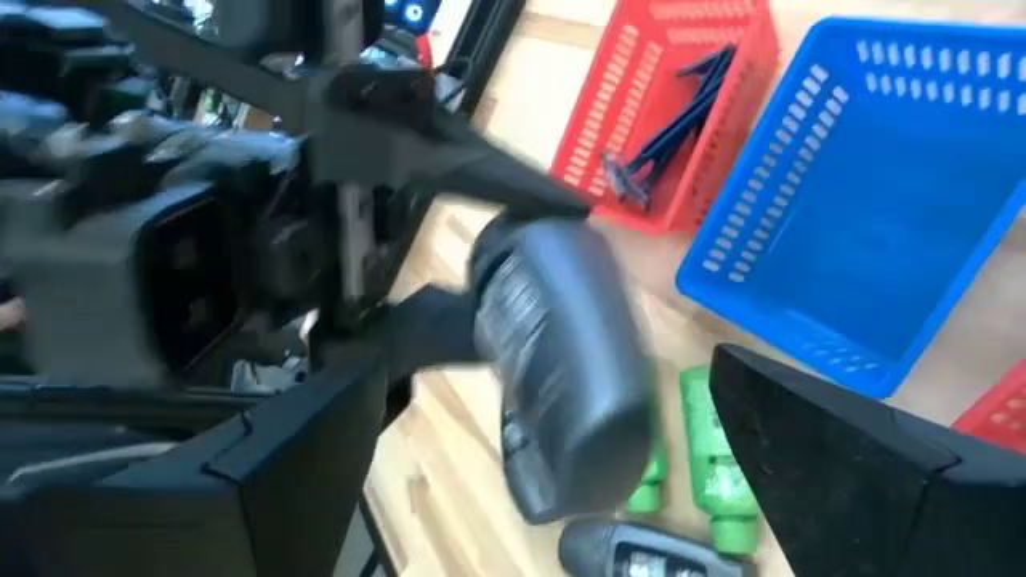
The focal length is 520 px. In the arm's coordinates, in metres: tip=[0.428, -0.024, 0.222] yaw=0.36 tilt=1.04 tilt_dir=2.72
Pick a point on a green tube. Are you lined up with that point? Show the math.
Green tube: pixel (722, 489)
Spot straight below the gripper: (577, 376)
Gap right in the image ≈ -0.077 m, ignoring height (the point only appears right of the landing spot because of the viewpoint)
Gap up in the image ≈ -0.037 m
Image right, in the arm's axes = (cos(yaw), sin(yaw)) = (cos(0.36), sin(0.36)) = (0.936, 0.352)
Image up, in the arm's axes = (-sin(yaw), cos(yaw)) = (-0.352, 0.936)
Move = gap right × image right + gap up × image up = -0.077 × (0.936, 0.352) + (-0.037) × (-0.352, 0.936) = (-0.059, -0.062) m
Target = tip + move = (0.428, -0.024) + (-0.059, -0.062) = (0.369, -0.086) m
Length of the move = √((-0.059)² + (-0.062)²) = 0.086 m
Lined up (within 0.02 m)? 0.086 ≥ 0.02, so no
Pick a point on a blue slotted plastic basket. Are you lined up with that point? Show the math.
Blue slotted plastic basket: pixel (868, 205)
Spot straight below the gripper: (577, 376)
Gap right in the image ≈ 0.007 m
Gap up in the image ≈ 0.104 m
Image right, in the arm's axes = (cos(yaw), sin(yaw)) = (cos(0.36), sin(0.36)) = (0.936, 0.352)
Image up, in the arm's axes = (-sin(yaw), cos(yaw)) = (-0.352, 0.936)
Move = gap right × image right + gap up × image up = 0.007 × (0.936, 0.352) + 0.104 × (-0.352, 0.936) = (-0.030, 0.100) m
Target = tip + move = (0.428, -0.024) + (-0.030, 0.100) = (0.398, 0.076) m
Length of the move = √((-0.030)² + 0.100²) = 0.104 m
Lined up (within 0.02 m)? 0.104 ≥ 0.02, so no
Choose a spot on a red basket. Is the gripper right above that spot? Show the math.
Red basket: pixel (664, 32)
Spot straight below the gripper: (577, 376)
Gap right in the image ≈ -0.086 m, ignoring height (the point only appears right of the landing spot because of the viewpoint)
Gap up in the image ≈ 0.266 m
Image right, in the arm's axes = (cos(yaw), sin(yaw)) = (cos(0.36), sin(0.36)) = (0.936, 0.352)
Image up, in the arm's axes = (-sin(yaw), cos(yaw)) = (-0.352, 0.936)
Move = gap right × image right + gap up × image up = -0.086 × (0.936, 0.352) + 0.266 × (-0.352, 0.936) = (-0.174, 0.219) m
Target = tip + move = (0.428, -0.024) + (-0.174, 0.219) = (0.254, 0.195) m
Length of the move = √((-0.174)² + 0.219²) = 0.280 m
Lined up (within 0.02 m)? 0.280 ≥ 0.02, so no
